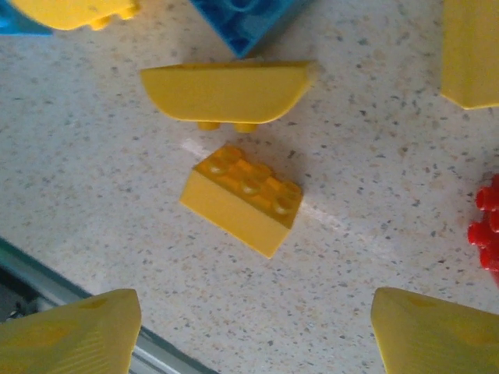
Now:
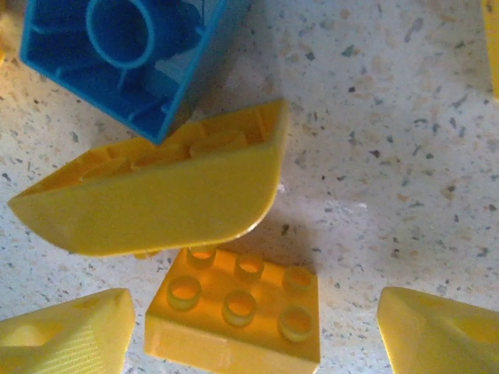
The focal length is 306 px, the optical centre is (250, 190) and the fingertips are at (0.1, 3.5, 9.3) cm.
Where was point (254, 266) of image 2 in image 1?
[263, 173]
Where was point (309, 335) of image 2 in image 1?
[289, 211]
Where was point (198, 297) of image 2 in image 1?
[225, 174]
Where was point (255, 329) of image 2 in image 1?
[257, 200]
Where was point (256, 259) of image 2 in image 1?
[266, 170]
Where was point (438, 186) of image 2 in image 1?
[397, 146]
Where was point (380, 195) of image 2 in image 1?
[359, 143]
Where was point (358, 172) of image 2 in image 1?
[349, 123]
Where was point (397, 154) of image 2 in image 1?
[376, 116]
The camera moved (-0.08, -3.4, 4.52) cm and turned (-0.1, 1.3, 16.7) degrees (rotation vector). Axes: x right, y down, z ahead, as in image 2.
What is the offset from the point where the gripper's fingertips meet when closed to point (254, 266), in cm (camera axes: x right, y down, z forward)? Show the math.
Match in image 1: (263, 173)
Lens distortion: small
Without the rotation = (263, 173) rotated by (0.1, -1.3, -16.7) degrees = (251, 170)
Disparity in y = 170 - 266 = -96 px
Pixels from centre = 170 - 190 = -20 px
Depth = (focal length * move down - pixels from centre * move ahead) / disparity = (306 * (-3.4) - (-20) * 4.52) / (-96) = (-1040.4 - (-90.4)) / (-96) = -950 / (-96) = 9.9 cm
Right of the camera = (x - centre x) * depth / focal length = (254 - 250) * 9.9 / 306 = 0.1 cm
Down from the camera = (y - centre y) * depth / focal length = (266 - 190) * 9.9 / 306 = 2.5 cm
Offset = (right, down, depth) - fingertips = (0.1, 2.5, 9.9) - (0.1, 3.5, 9.3) = (0.0, -1.0, 0.6) cm
Is that point where the fingertips would close? maybe
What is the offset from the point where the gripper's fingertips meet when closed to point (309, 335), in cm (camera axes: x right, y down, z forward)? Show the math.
Match in image 1: (289, 211)
Lens distortion: small
Without the rotation = (289, 211) rotated by (0.1, -1.3, -16.7) degrees = (286, 199)
Disparity in y = 199 - 335 = -136 px
Pixels from centre = 199 - 190 = 9 px
Depth = (focal length * move down - pixels from centre * move ahead) / disparity = (306 * (-3.4) - 9 * 4.52) / (-136) = (-1040.4 - 40.68) / (-136) = -1081.08 / (-136) = 7.9 cm
Right of the camera = (x - centre x) * depth / focal length = (309 - 250) * 7.9 / 306 = 1.5 cm
Down from the camera = (y - centre y) * depth / focal length = (335 - 190) * 7.9 / 306 = 3.7 cm
Offset = (right, down, depth) - fingertips = (1.5, 3.7, 7.9) - (0.1, 3.5, 9.3) = (1.4, 0.2, -1.4) cm
Is that point where the fingertips would close? yes
